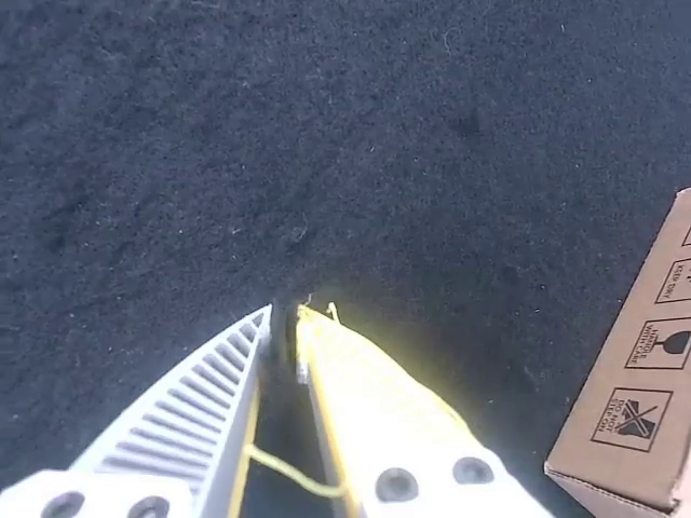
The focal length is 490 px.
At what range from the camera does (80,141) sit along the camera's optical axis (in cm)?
15.9

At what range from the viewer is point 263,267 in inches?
6.57

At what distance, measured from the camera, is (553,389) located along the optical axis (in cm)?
18.9

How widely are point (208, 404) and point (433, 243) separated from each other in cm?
11.4

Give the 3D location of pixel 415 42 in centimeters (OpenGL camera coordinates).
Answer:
(3.4, 8.7, -20.5)

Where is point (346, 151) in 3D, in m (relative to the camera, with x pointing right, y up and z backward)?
(0.005, 0.038, -0.185)

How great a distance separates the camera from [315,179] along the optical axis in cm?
17.9

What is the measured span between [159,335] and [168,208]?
0.041 m

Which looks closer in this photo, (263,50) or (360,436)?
(360,436)

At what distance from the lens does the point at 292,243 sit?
0.172 m

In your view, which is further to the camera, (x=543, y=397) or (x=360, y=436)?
(x=543, y=397)

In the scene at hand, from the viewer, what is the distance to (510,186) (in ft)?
0.667

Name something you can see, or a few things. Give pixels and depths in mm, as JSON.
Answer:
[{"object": "box", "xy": [637, 410], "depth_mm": 163}]

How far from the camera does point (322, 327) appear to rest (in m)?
0.127

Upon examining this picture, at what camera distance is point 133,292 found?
154mm

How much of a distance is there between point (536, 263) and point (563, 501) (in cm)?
8.8

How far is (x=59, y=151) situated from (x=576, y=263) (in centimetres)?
19.7

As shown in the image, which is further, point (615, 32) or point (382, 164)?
point (615, 32)
